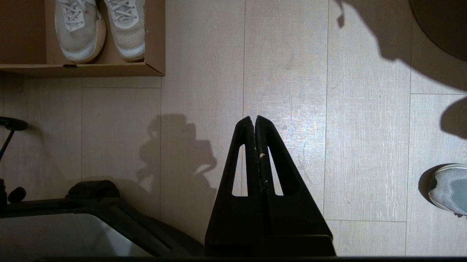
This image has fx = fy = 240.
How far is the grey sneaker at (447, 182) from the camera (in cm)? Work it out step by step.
True size ~ 10.2 cm
Edge pixels: (447, 165), (447, 210)
Size in the image = 210 - 165 = 45 px
Distance = focal length * true size / size in the image = 240 * 10.2 / 45 = 54.4 cm
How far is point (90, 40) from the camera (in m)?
0.538
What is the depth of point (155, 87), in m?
0.587
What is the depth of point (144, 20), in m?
0.524
